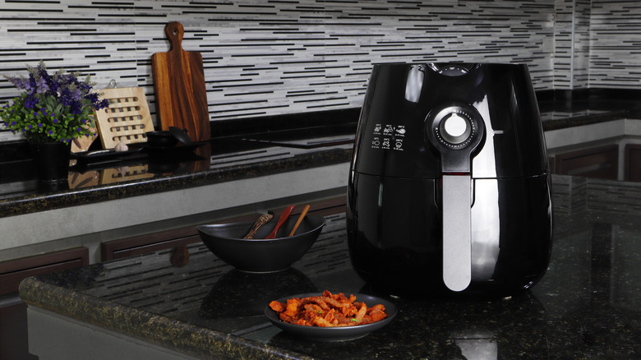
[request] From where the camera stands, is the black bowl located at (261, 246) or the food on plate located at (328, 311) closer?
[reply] The food on plate is nearer.
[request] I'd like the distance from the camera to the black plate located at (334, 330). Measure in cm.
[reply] Approximately 147.5 centimeters.
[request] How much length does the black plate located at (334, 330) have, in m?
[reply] Looks like 0.152 meters.
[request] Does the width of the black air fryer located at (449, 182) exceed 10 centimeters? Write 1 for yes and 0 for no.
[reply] 1
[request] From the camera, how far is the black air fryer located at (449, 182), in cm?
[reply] About 159.1 centimeters.
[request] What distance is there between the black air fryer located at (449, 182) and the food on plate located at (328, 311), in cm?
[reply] It comes to 24.9 centimeters.
